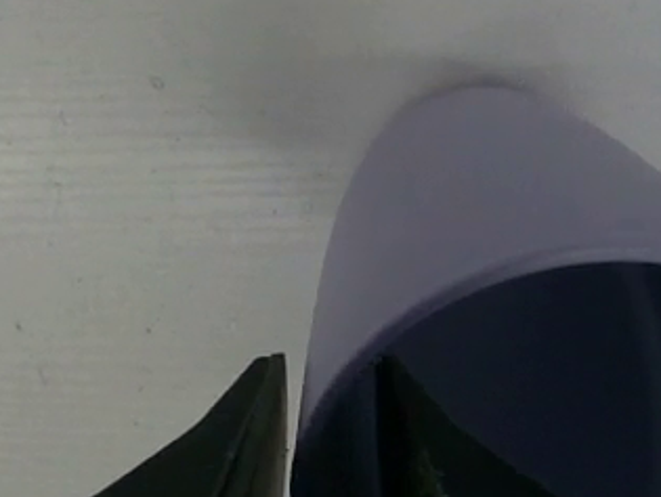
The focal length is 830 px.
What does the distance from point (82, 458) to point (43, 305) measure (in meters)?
0.056

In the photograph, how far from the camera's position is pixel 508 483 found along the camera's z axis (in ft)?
0.248

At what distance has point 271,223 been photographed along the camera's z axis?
215 millimetres

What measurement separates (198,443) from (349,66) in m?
0.125

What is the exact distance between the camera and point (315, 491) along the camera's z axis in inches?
4.39

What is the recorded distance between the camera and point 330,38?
0.627 ft

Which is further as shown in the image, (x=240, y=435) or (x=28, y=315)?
(x=28, y=315)

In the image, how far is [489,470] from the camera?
0.262 ft

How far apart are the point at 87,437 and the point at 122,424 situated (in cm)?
1.2

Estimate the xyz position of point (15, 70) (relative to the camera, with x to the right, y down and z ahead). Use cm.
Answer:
(-7.4, -4.2, 19.3)

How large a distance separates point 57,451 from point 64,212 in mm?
83

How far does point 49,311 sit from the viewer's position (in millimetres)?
227

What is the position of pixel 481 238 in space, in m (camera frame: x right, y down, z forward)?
(0.019, -0.001, 0.105)

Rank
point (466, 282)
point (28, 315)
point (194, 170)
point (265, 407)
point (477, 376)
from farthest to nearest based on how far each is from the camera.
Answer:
point (28, 315)
point (194, 170)
point (477, 376)
point (265, 407)
point (466, 282)

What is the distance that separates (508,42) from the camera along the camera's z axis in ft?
0.633

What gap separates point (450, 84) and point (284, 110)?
0.040 meters

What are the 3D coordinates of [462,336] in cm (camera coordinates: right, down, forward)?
(2.9, 1.9, 18.0)

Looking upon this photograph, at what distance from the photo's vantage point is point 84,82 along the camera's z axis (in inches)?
7.67

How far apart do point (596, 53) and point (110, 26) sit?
0.115 m

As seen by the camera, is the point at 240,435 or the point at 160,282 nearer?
the point at 240,435

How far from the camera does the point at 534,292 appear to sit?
0.614 feet

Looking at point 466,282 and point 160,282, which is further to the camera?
point 160,282

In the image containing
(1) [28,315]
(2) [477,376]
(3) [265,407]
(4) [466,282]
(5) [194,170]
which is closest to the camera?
(4) [466,282]
